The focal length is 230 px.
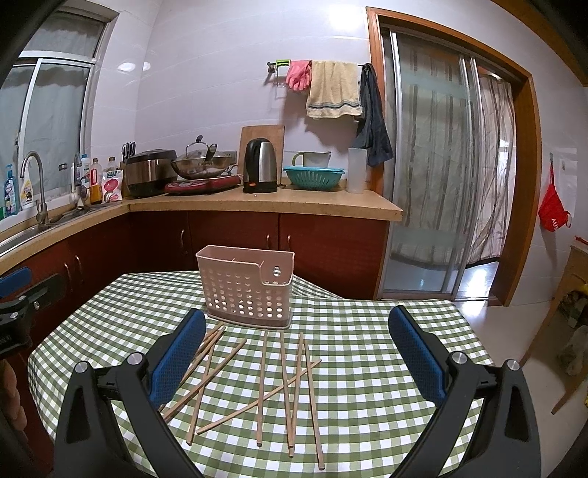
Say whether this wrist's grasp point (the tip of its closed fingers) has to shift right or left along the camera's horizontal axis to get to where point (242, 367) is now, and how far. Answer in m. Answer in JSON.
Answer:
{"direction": "left", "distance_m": 0.089}

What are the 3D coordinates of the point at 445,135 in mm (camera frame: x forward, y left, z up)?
(1204, -1079, 808)

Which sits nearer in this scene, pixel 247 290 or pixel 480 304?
pixel 247 290

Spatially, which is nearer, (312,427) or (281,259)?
(312,427)

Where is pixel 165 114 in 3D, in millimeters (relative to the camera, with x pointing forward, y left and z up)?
(1168, 902, 928)

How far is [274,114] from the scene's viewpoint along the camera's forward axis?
1.11 metres

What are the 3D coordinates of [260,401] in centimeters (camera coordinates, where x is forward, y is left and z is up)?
(26.7, 5.0, -22.0)

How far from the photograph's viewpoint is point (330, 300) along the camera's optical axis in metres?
0.53

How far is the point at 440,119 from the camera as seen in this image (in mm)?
1170

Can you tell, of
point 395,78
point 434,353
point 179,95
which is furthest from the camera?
point 179,95

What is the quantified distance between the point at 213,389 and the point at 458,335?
1.622 ft

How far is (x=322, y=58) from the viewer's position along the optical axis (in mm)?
948

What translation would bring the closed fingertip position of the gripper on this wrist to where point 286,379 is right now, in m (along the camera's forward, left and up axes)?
(0.176, 0.016, -0.166)

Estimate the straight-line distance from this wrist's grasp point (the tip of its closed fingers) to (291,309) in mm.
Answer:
378

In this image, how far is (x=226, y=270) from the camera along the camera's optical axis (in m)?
0.39

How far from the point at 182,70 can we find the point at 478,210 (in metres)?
2.30

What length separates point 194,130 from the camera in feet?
3.92

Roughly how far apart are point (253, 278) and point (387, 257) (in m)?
1.43

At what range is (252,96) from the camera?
1.09 m

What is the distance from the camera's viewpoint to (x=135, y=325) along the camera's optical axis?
38.2 cm

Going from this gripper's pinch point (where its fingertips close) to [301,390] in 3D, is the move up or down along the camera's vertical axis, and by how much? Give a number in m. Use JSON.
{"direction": "down", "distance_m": 0.179}

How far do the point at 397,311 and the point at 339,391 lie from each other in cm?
26.4

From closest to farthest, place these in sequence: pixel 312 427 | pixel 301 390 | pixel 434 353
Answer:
pixel 434 353 < pixel 312 427 < pixel 301 390

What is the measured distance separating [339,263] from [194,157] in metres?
0.75

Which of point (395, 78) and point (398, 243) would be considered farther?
point (398, 243)

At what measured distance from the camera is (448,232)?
142.7cm

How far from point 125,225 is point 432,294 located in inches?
80.95
